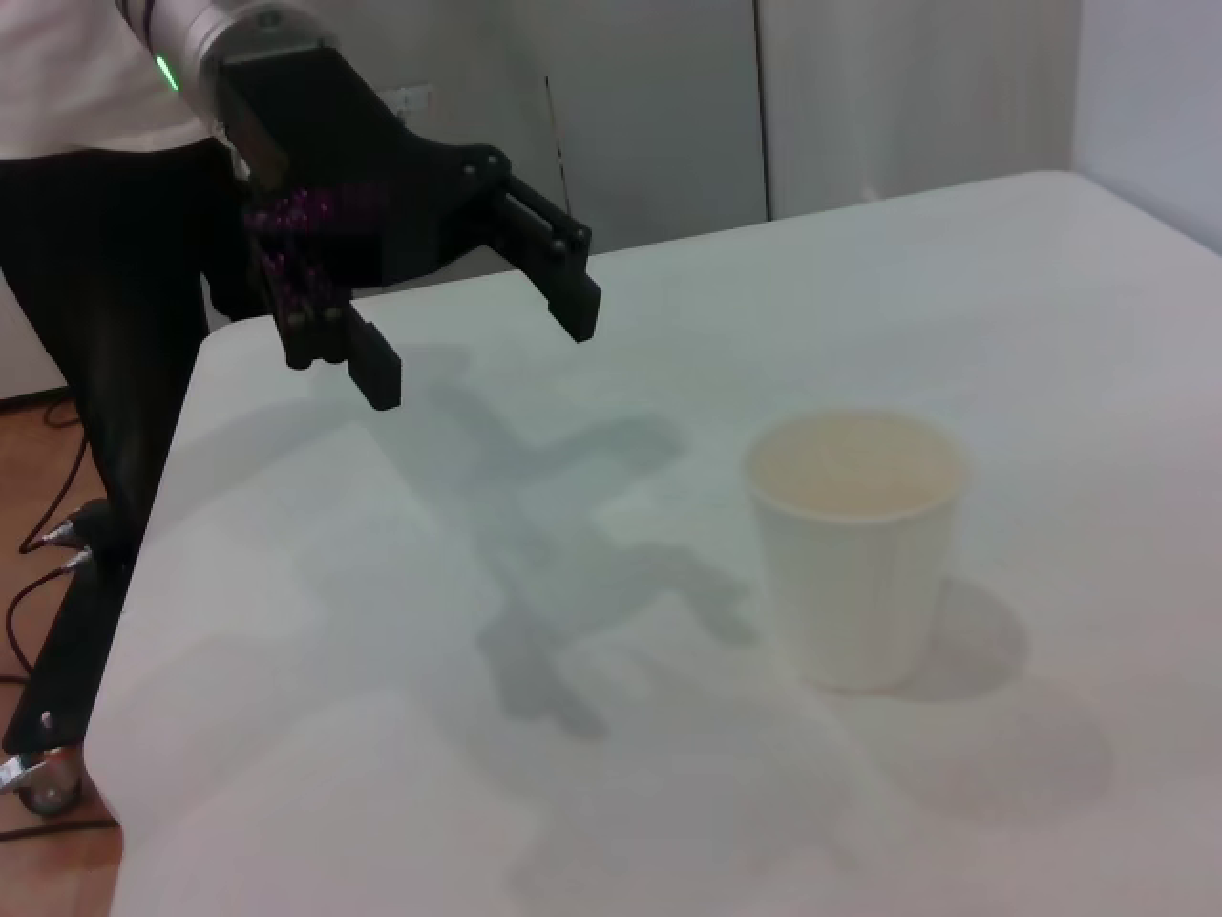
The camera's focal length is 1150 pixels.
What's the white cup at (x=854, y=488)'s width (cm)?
The white cup at (x=854, y=488): about 6 cm.
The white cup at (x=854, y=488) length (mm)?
102 mm or so.
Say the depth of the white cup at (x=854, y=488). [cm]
Somewhere near 42 cm.
